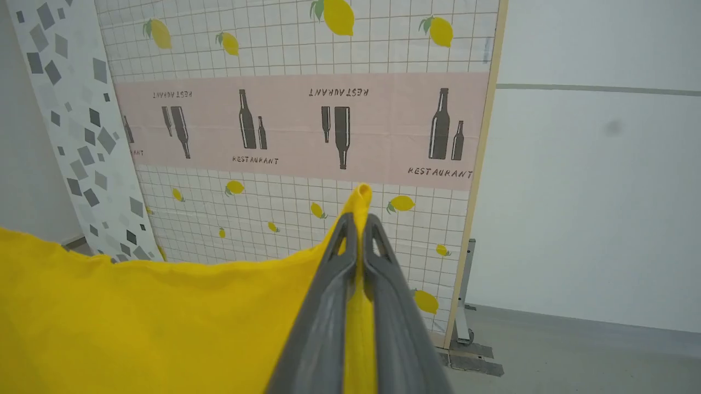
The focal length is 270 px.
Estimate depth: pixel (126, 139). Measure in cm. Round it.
I'd estimate 102 cm.
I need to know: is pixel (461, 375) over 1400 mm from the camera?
nope
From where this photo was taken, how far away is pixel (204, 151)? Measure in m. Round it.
About 0.94 m.
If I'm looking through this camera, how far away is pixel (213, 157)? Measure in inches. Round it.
I'd estimate 37 in.
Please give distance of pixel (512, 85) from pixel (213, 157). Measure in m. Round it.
About 0.98 m apart.
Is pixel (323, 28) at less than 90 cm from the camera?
yep
